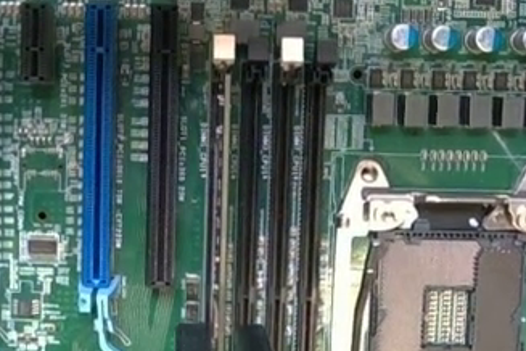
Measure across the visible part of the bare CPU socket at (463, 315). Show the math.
True size ≈ 4.9 cm
Edge pixels: (372, 310), (520, 319)
Apparent size = √((520 − 372)² + (319 − 310)²) = 148 px
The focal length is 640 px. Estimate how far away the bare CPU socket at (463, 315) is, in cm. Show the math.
Depth = focal length × true size / apparent size = 640 × 4.9 / 148 = 21.2 cm
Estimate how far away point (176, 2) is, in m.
0.206
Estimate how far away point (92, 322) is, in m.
0.212
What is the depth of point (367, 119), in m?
0.207
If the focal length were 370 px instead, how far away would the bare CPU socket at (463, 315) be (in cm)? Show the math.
Depth = focal length × true size / apparent size = 370 × 4.9 / 148 = 12.3 cm
